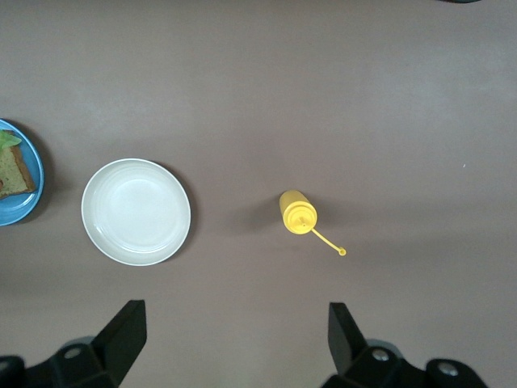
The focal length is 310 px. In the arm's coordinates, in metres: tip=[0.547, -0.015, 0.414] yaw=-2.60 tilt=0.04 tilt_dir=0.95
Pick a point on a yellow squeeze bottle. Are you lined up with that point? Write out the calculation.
Yellow squeeze bottle: pixel (299, 212)
Going straight down, the gripper lands at: (259, 198)
Error right in the image ≈ 0.059 m
Error up in the image ≈ 0.001 m
Image right, in the arm's axes = (cos(yaw), sin(yaw)) = (cos(-2.60), sin(-2.60)) = (-0.857, -0.516)
Image up, in the arm's axes = (-sin(yaw), cos(yaw)) = (0.516, -0.857)
Move = error right × image right + error up × image up = 0.059 × (-0.857, -0.516) + 0.001 × (0.516, -0.857) = (-0.050, -0.031) m
Target = tip + move = (0.547, -0.015) + (-0.050, -0.031) = (0.497, -0.046) m
Length of the move = √((-0.050)² + (-0.031)²) = 0.059 m
Lined up (within 0.02 m)? 0.059 ≥ 0.02, so no
